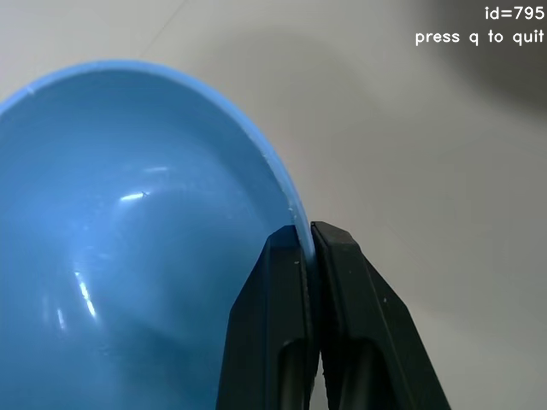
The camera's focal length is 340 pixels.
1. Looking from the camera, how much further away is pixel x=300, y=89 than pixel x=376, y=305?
Pixel x=300, y=89 is farther by 11.2 centimetres.
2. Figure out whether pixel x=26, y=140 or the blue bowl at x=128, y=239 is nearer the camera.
Pixel x=26, y=140 is nearer.
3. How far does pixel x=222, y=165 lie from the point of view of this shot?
I'd estimate 12.2 centimetres.
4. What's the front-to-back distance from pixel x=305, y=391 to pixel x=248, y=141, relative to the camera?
by 4.1 centimetres
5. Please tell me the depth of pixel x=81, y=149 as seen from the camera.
About 12.5 centimetres.
